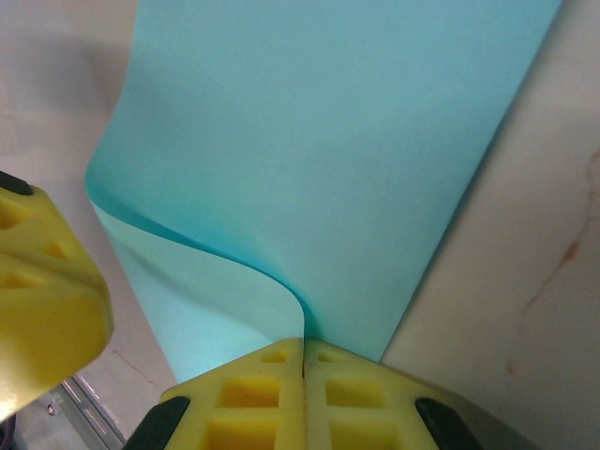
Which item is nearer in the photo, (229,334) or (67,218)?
(229,334)

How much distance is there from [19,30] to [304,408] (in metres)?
0.194

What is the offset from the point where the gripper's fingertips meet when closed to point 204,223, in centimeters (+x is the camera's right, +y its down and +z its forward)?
(-2.8, -3.4, 1.0)

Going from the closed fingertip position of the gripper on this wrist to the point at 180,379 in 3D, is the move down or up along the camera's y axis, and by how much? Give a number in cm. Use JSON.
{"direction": "down", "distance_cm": 2.5}

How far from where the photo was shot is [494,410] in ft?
0.222

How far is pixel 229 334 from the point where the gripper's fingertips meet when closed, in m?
0.027

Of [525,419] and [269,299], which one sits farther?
[269,299]

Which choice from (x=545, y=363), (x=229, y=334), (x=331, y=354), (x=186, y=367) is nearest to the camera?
(x=545, y=363)

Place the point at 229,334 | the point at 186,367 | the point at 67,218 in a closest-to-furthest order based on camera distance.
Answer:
1. the point at 229,334
2. the point at 186,367
3. the point at 67,218

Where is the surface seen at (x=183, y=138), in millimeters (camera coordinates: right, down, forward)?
(-32, -24, 102)

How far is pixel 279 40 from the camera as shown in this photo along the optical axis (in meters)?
0.076

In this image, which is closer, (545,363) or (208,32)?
(545,363)

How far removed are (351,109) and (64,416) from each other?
0.344 meters

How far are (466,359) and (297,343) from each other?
1.42 inches

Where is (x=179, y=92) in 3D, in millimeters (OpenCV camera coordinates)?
(-32, -36, 99)

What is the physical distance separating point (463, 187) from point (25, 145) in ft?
0.721

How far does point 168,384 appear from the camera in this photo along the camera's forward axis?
0.157 m

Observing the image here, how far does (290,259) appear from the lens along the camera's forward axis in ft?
0.290

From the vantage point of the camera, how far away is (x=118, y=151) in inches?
4.84

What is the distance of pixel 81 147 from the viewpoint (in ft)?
0.493

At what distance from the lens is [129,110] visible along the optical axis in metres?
0.115

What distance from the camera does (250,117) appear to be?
85 mm

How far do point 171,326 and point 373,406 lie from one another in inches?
3.38

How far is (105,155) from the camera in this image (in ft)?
0.422

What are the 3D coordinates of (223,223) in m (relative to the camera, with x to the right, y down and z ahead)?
(-0.020, 0.000, 0.099)

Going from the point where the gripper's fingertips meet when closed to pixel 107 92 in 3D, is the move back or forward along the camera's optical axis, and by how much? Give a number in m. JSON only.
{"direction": "forward", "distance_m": 0.032}
